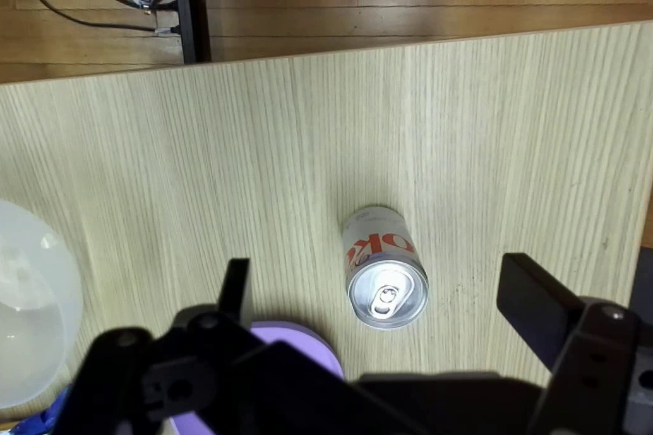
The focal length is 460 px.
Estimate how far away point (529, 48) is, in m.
0.341
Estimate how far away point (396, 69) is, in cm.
35.5
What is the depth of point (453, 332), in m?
0.440
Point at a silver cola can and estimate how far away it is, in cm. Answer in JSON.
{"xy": [387, 278], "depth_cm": 30.6}
